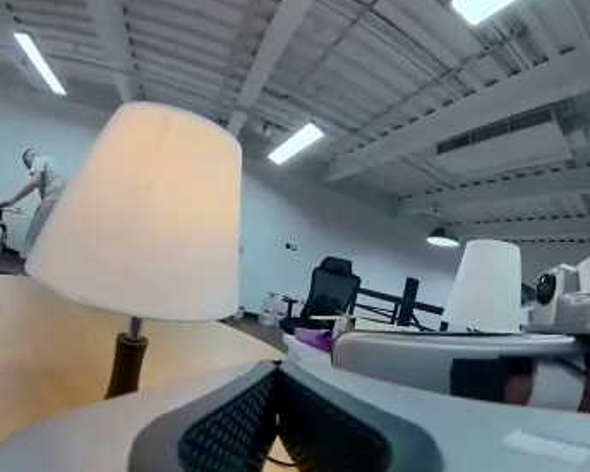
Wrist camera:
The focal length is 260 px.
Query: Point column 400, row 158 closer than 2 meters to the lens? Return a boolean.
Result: False
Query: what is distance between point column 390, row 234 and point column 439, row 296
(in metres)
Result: 1.97
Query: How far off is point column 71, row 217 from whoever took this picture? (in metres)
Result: 0.15
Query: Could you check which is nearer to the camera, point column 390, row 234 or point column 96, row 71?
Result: point column 96, row 71
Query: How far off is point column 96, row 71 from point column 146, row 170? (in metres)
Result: 4.35
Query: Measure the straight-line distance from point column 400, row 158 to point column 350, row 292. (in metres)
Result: 2.30
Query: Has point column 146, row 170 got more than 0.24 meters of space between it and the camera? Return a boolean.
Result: False
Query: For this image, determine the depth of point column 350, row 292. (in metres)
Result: 2.54
